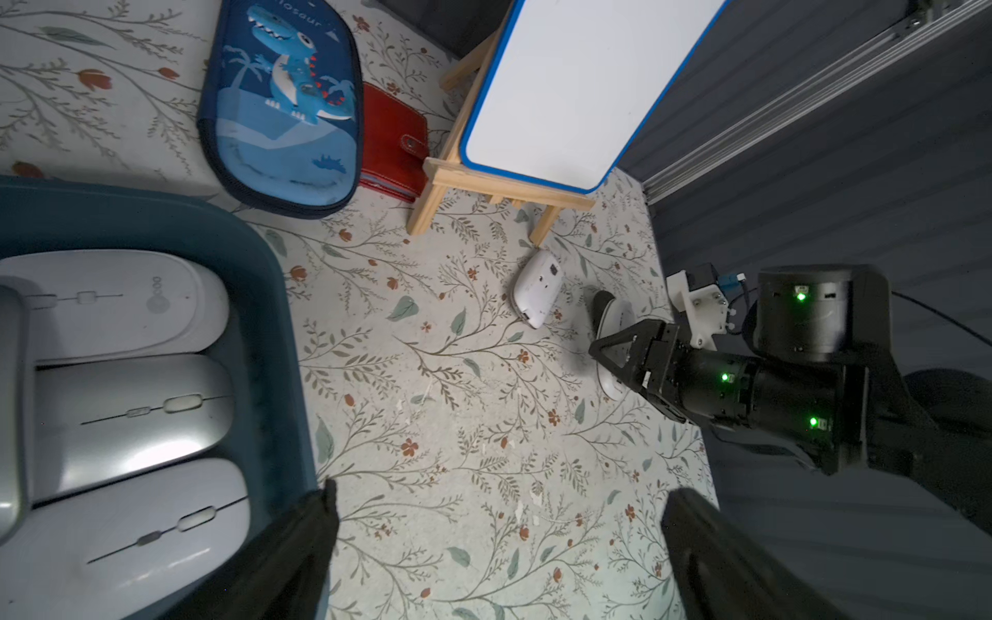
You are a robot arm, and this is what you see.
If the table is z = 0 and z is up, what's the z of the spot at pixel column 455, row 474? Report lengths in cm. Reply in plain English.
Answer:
It's 0.0 cm up.
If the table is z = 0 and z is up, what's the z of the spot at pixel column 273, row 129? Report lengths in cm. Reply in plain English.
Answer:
Its height is 3.3 cm.
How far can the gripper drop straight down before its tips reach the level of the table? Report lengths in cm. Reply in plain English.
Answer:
The tips are 20.2 cm up.
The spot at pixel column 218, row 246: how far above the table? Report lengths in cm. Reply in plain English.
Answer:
Its height is 4.3 cm.
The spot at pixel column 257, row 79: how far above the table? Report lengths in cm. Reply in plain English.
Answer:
Its height is 3.5 cm.
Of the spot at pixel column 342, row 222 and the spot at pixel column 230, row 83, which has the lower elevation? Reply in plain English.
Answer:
It's the spot at pixel column 342, row 222.
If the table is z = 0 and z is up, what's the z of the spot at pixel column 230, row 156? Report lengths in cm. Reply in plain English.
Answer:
Its height is 2.9 cm.
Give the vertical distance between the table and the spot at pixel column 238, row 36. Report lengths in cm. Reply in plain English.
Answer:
It's 3.7 cm up.
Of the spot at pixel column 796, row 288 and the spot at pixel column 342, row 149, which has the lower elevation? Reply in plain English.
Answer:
The spot at pixel column 342, row 149 is lower.
